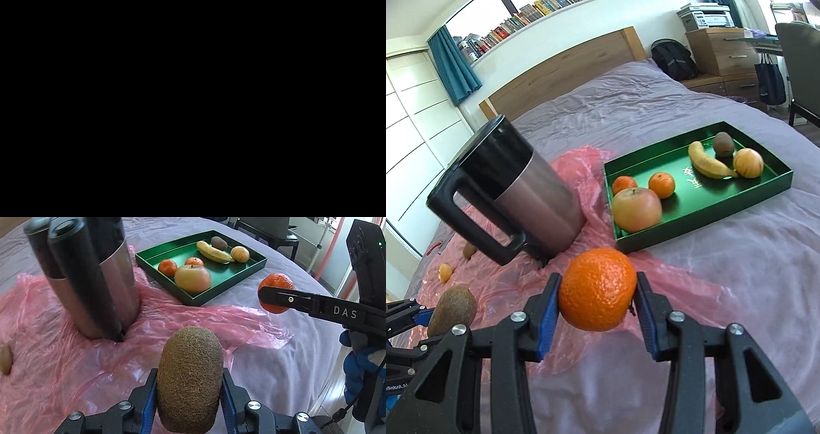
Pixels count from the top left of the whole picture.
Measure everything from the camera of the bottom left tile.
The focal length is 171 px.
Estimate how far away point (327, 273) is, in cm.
137.7
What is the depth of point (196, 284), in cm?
31.4
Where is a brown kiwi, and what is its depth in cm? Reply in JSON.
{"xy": [190, 381], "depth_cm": 9.0}
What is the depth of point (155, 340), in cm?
25.7
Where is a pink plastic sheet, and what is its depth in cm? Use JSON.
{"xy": [62, 370], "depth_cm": 22.7}
